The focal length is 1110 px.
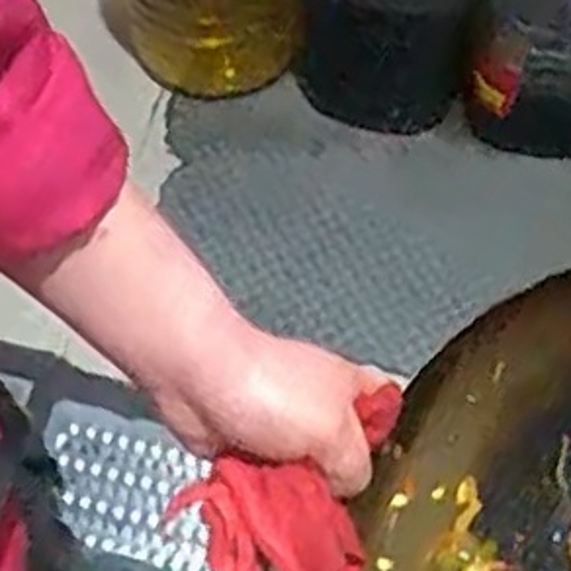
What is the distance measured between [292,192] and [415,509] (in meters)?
1.06

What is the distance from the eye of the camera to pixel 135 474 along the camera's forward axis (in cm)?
145.9

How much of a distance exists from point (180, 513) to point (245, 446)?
0.94 m

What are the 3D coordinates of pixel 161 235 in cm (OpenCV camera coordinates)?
(-5.7, -2.3, 51.0)

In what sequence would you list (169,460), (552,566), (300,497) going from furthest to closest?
(169,460), (552,566), (300,497)

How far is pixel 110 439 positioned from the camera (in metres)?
1.48

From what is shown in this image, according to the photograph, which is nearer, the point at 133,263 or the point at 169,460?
the point at 133,263

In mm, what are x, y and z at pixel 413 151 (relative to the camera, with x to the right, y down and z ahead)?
(180, -188, 1571)

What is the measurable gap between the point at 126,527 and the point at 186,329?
0.97 metres

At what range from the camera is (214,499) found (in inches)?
20.97

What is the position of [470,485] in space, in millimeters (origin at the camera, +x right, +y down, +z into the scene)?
(103, 111, 618)

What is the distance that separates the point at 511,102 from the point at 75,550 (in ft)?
2.69

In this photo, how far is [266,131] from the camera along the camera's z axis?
1660 mm

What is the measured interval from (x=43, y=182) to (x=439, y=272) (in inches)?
44.29

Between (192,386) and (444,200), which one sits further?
(444,200)

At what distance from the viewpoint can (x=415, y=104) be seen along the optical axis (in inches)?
61.40

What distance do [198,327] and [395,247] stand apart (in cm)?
106.5

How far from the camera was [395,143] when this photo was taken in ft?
5.21

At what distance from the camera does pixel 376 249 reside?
157.5cm

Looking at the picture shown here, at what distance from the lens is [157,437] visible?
4.848 feet

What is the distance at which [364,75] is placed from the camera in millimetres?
1577

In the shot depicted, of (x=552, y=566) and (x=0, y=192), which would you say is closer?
(x=0, y=192)

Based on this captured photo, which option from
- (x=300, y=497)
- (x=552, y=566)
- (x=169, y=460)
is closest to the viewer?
(x=300, y=497)
